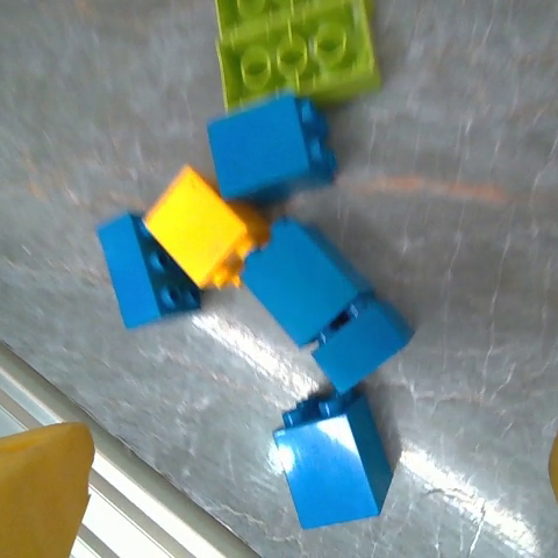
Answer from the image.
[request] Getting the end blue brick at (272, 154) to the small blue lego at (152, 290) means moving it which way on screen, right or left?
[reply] Left.
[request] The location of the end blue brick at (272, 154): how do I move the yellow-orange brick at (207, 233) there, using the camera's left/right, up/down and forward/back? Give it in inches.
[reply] Right by 1 inch, up by 1 inch, back by 0 inches.
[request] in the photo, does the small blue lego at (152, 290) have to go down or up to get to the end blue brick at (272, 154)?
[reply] Up.
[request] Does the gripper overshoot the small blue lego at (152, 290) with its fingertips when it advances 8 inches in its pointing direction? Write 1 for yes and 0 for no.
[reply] 1
